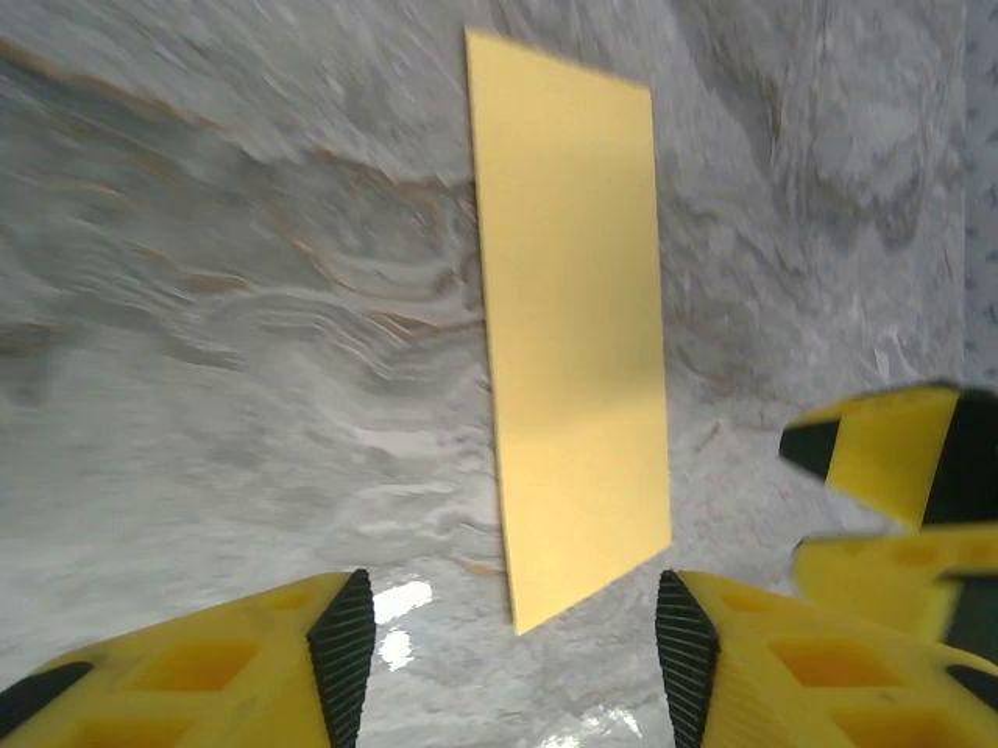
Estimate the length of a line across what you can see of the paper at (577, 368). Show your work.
Actual span ≈ 19.2 cm
Opposite edges: (558, 60), (592, 590)
Span in the image = √((592 − 558)² + (590 − 60)²) = 531 px
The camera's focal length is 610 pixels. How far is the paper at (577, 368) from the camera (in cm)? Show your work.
Distance from the camera = focal length × actual span ÷ span in the image = 610 × 19.2 ÷ 531 = 22.1 cm
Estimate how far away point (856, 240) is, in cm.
39.7
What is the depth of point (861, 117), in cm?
39.6
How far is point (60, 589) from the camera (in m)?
0.122
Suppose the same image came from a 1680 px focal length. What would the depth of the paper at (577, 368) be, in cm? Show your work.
Distance from the camera = focal length × actual span ÷ span in the image = 1680 × 19.2 ÷ 531 = 60.7 cm
